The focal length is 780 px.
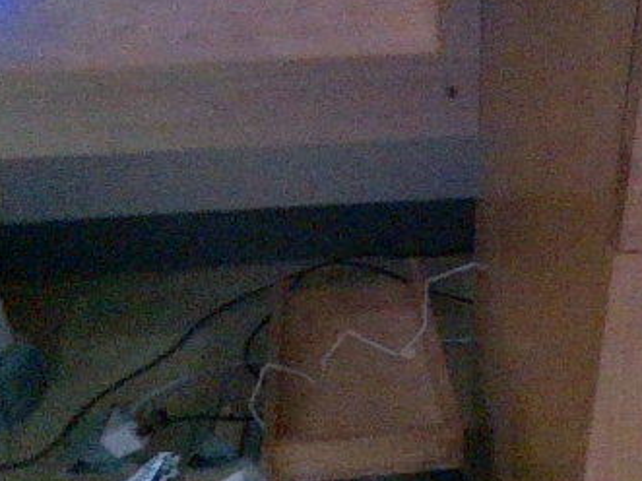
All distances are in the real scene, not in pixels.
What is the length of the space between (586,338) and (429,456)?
2.015ft

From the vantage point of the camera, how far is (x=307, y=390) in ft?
4.029

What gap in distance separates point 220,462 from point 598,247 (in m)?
0.919

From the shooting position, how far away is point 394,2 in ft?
1.185

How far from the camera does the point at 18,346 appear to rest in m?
1.357

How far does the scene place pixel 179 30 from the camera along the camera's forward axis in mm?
332

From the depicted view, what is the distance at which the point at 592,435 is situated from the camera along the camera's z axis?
480 millimetres

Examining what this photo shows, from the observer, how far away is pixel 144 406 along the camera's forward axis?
139.0cm

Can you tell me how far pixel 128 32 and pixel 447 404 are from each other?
0.901 m

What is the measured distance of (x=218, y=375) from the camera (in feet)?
4.747

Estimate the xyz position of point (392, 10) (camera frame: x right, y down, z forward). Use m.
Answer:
(0.034, -0.104, 0.361)

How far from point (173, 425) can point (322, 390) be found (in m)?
0.283

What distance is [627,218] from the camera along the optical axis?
15.85 inches

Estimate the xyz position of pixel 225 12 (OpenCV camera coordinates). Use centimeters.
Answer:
(-3.7, -9.2, 33.1)

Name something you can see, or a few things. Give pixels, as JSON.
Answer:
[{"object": "low wheeled wooden board", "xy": [363, 383]}]
